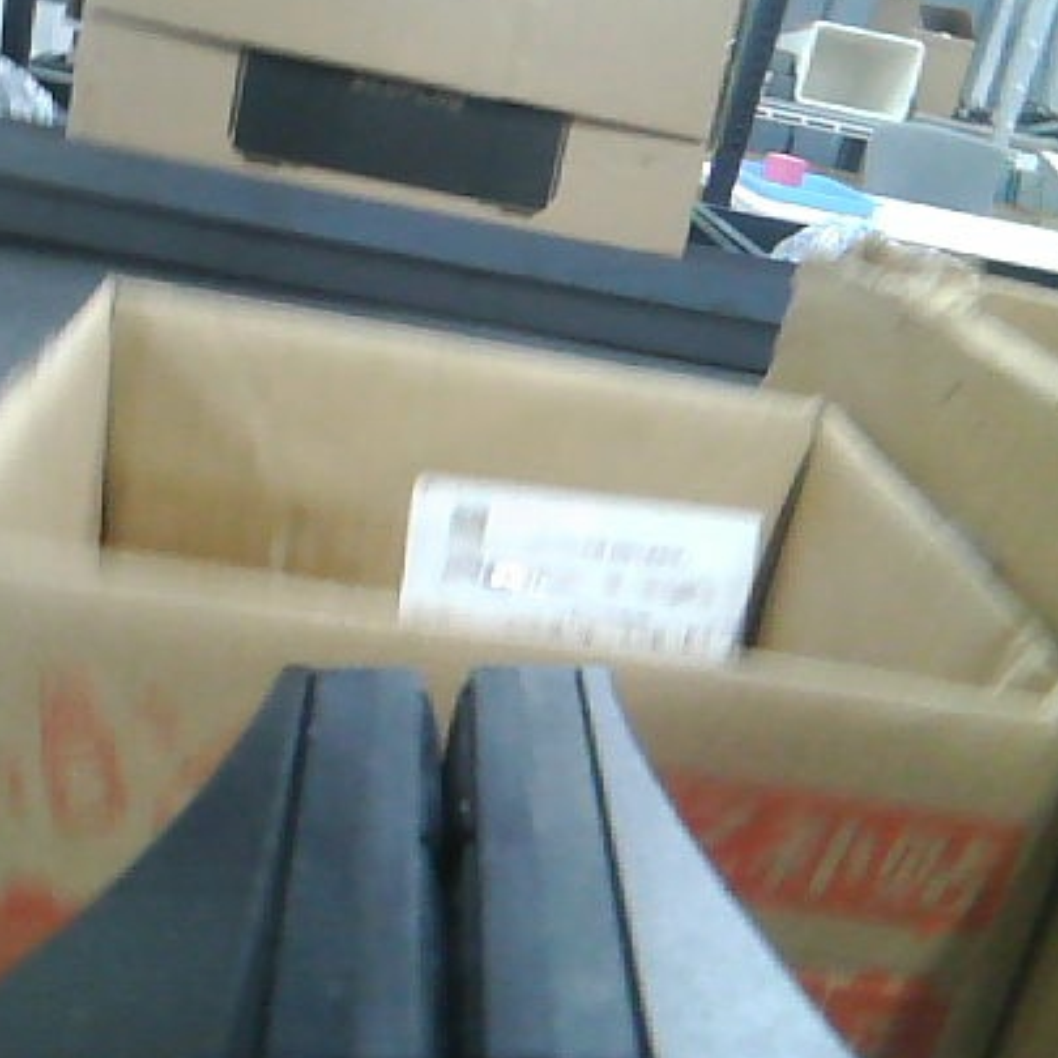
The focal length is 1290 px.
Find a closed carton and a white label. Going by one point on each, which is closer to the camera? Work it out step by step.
Closed carton: at (395, 50), depth: about 94.1 cm
White label: at (581, 570), depth: about 34.4 cm
Compare the depths: 34.4 < 94.1
Closer to the camera: white label
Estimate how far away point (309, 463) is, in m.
0.361
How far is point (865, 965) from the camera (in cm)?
24.7
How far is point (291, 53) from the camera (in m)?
0.952
